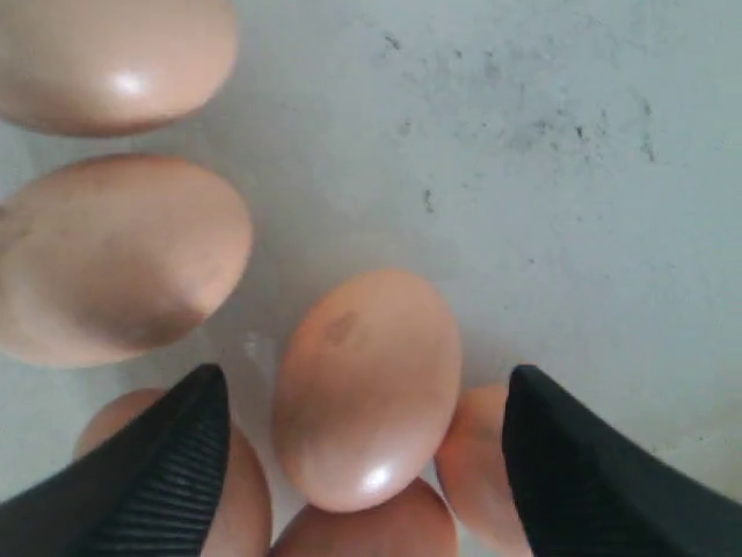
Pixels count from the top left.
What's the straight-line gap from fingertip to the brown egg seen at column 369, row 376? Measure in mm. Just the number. 6
